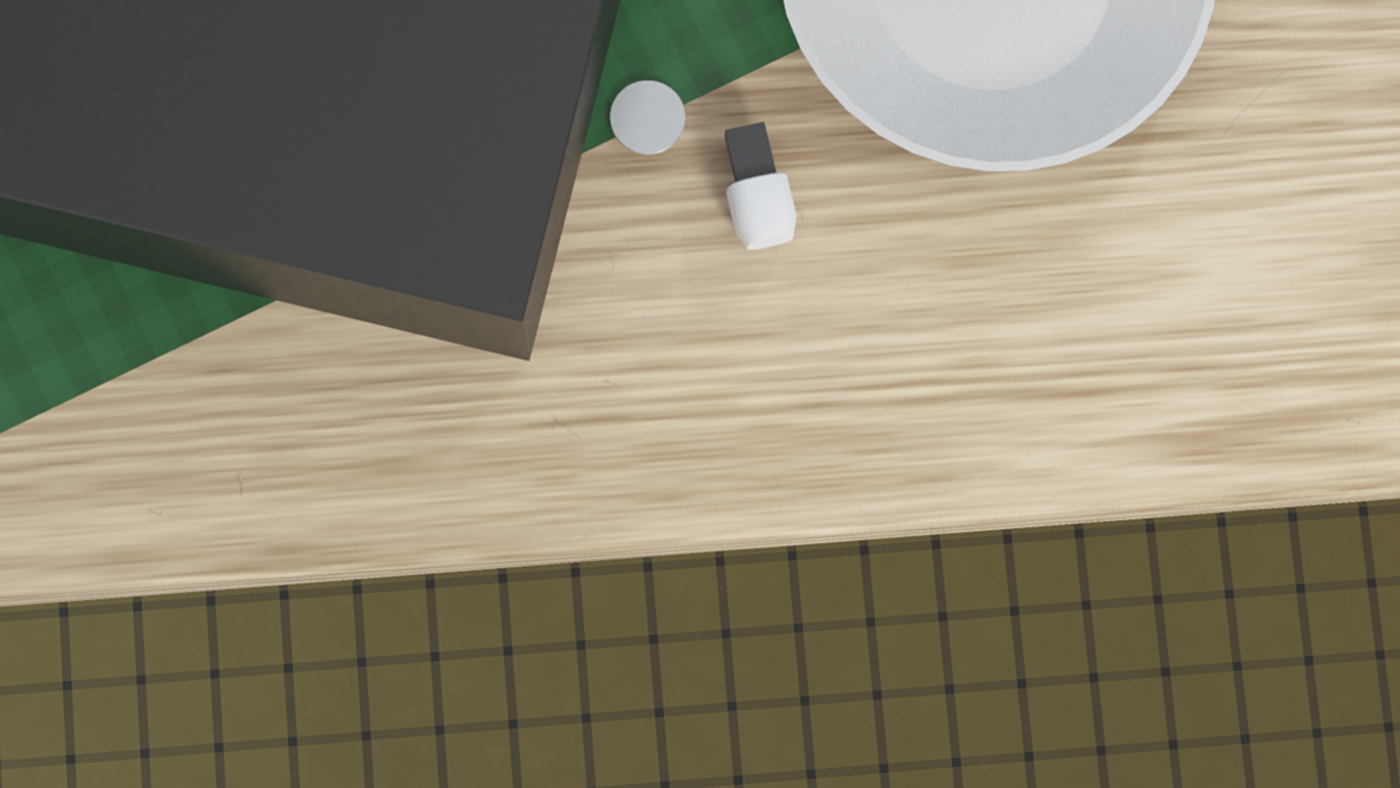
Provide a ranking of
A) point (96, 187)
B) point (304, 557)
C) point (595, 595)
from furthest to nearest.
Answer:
1. point (595, 595)
2. point (304, 557)
3. point (96, 187)

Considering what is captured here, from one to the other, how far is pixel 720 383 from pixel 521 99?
121 millimetres

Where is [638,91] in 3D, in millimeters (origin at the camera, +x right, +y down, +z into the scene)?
(-20, -98, 917)

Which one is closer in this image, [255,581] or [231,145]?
[231,145]

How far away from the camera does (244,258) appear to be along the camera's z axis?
0.840 meters

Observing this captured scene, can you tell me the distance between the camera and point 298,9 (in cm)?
84.6

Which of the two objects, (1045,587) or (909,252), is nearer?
(909,252)

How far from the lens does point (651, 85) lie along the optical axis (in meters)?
0.918

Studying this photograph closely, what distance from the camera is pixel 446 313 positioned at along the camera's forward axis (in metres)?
0.851

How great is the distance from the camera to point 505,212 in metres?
0.838

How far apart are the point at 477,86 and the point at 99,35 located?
0.114m

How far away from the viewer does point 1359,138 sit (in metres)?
0.925

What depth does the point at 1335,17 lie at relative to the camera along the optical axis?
931 millimetres

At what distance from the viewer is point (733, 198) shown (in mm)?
899

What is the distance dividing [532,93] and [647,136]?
0.258 ft

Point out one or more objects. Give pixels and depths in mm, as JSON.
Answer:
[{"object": "plug", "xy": [758, 190], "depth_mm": 896}]

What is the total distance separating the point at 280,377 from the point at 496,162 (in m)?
0.115

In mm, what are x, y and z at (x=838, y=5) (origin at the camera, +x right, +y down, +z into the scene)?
(45, -126, 914)
